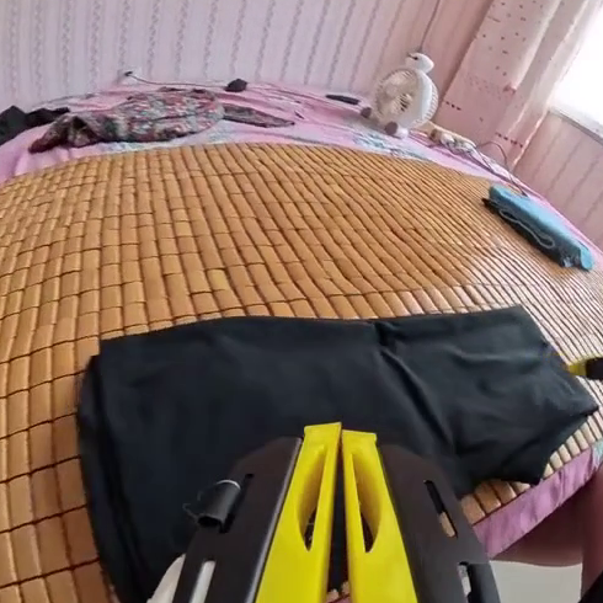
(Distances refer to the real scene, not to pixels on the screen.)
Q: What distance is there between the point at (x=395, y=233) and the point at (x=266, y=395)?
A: approx 36.6 cm
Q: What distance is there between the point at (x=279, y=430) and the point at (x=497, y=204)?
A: approx 74.0 cm
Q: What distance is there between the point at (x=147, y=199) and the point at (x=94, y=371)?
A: approx 32.0 cm
